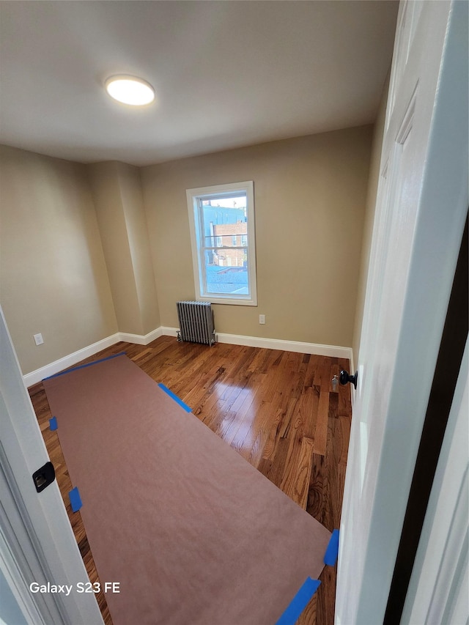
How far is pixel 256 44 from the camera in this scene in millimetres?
1273

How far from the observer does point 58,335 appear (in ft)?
9.71

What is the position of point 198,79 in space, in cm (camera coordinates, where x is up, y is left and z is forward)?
(144, 22, 152)

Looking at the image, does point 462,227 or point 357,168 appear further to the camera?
point 357,168

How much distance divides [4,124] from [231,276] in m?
2.47

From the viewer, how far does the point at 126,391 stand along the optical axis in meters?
2.48

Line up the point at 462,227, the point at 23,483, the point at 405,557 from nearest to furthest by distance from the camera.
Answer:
the point at 462,227, the point at 405,557, the point at 23,483

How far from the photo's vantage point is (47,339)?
2.85 m

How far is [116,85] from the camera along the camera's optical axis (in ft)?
4.97

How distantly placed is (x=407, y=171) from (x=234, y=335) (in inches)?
122

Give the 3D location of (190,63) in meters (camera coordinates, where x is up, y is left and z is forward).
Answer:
(1.40, 0.25, 1.38)

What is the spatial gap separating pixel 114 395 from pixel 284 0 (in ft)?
9.55

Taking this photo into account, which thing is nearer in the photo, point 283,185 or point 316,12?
point 316,12

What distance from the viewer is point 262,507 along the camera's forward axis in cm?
136

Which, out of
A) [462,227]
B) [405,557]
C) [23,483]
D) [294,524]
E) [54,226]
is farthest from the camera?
[54,226]

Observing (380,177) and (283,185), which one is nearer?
(380,177)

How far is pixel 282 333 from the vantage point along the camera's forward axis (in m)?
3.14

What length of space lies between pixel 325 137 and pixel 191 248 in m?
1.92

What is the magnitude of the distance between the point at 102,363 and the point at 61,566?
269cm

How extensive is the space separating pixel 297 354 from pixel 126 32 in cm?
295

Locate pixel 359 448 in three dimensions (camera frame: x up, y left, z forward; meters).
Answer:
(-0.38, -0.35, 0.69)

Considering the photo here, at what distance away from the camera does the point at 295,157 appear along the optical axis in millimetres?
2533

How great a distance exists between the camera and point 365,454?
612 mm
